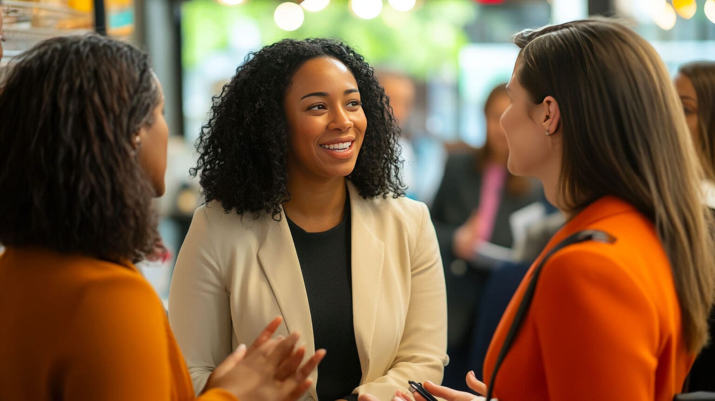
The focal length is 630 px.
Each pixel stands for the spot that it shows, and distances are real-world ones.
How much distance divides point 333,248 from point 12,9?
109 centimetres

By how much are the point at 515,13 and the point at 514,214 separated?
3159 millimetres

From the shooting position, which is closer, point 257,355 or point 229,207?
point 257,355

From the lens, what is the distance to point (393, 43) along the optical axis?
6.92m

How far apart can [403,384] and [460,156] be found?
208cm

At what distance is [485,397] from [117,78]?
101 cm

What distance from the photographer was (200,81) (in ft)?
19.0

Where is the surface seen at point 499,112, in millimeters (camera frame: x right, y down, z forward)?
(752, -463, 3334)

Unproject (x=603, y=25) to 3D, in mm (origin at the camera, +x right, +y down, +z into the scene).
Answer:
(505, -359, 1296)

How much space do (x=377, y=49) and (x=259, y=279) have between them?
5.51 meters

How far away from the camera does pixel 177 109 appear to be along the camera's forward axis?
5395 millimetres

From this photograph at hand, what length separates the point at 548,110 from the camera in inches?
52.4

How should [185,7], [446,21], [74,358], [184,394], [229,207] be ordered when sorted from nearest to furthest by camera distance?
[74,358] → [184,394] → [229,207] → [185,7] → [446,21]

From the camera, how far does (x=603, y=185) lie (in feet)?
4.16

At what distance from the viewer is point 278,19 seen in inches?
238

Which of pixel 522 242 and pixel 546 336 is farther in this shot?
pixel 522 242

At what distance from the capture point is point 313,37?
203cm

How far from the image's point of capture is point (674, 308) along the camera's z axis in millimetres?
1197

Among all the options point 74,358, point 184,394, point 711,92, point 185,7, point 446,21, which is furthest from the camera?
point 446,21

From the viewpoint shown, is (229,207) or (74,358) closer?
(74,358)

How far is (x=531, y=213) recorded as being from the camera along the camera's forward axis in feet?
11.0

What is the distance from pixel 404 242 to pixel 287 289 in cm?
38

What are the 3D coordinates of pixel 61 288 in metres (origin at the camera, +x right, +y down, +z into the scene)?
(-0.50, 0.15, 1.07)
